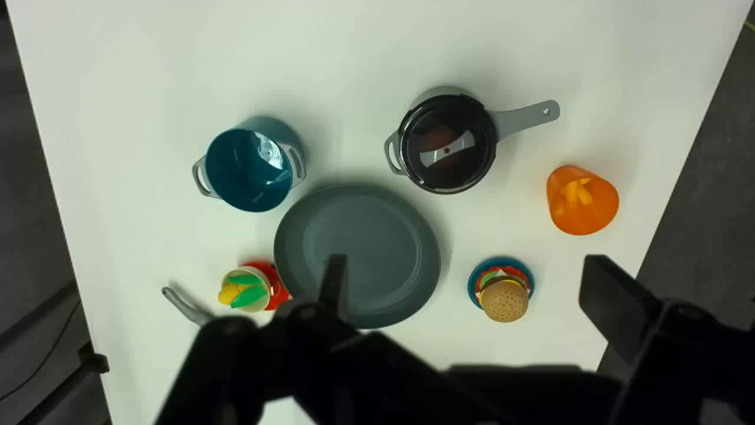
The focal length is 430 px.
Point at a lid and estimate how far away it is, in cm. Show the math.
Position in the image: (446, 131)
Edges: (432, 97), (464, 189)
Apparent size = √((464 − 432)² + (189 − 97)²) = 97 px
Actual size ≈ 11.4 cm
Depth = focal length × actual size ÷ apparent size = 430 × 11.4 ÷ 97 = 50.5 cm
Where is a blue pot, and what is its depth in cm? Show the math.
Position in the image: (250, 167)
Edges: (219, 198), (290, 127)
Apparent size = √((290 − 219)² + (198 − 127)²) = 100 px
Actual size ≈ 13.3 cm
Depth = focal length × actual size ÷ apparent size = 430 × 13.3 ÷ 100 = 57.2 cm
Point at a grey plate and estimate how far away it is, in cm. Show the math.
Position in the image: (352, 220)
Edges: (283, 217), (434, 288)
Apparent size = √((434 − 283)² + (288 − 217)²) = 167 px
Actual size ≈ 25.1 cm
Depth = focal length × actual size ÷ apparent size = 430 × 25.1 ÷ 167 = 64.6 cm
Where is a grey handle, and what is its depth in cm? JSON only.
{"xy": [512, 121], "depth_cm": 54.3}
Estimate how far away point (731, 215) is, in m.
1.399
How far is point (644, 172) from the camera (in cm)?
57.6
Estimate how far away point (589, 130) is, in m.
0.561
